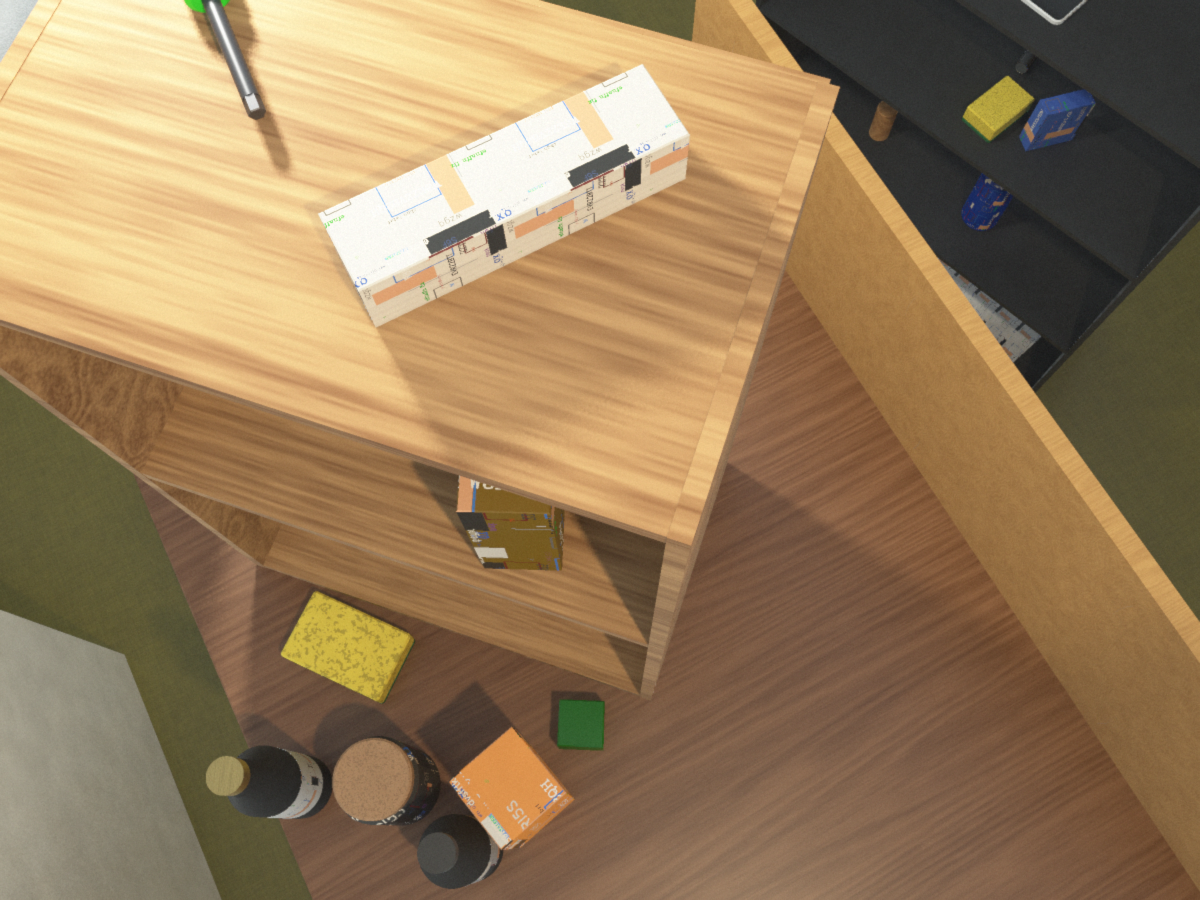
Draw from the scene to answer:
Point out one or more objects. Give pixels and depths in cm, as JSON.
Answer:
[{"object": "bottle", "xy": [457, 852], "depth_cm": 87.2}, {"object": "sponge", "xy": [348, 647], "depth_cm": 111.4}]

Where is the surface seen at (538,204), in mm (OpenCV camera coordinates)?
(-29, -116, 529)

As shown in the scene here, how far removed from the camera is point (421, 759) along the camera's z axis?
1.020 meters

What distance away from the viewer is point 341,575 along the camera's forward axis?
1.158 metres

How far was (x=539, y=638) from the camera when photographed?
1134 mm

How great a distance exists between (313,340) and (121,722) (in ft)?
4.898

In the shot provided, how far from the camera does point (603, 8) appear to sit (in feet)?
7.936

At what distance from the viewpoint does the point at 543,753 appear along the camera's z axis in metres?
1.109

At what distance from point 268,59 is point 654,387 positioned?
283 millimetres

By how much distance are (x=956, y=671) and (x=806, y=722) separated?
162mm

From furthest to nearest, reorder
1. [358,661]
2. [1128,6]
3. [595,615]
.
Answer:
[1128,6], [358,661], [595,615]

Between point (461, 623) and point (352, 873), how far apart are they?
0.848 ft

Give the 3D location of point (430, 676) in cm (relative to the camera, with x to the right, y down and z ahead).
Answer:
(-17.2, 23.0, 113.5)

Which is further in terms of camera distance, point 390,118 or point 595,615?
point 595,615

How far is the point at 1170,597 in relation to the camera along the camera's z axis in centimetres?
89.1

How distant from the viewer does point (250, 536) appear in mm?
1107

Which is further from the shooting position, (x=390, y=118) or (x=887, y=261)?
(x=887, y=261)

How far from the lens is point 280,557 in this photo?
1165 millimetres
